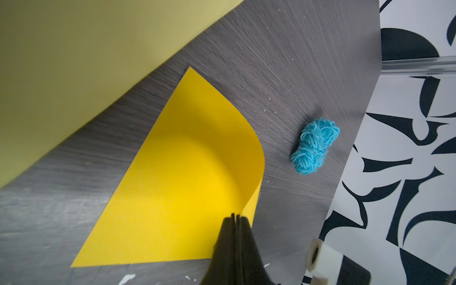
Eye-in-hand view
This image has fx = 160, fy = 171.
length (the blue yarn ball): 9cm
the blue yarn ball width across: 5cm
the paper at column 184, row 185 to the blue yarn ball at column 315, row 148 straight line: 19cm
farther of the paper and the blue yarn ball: the blue yarn ball
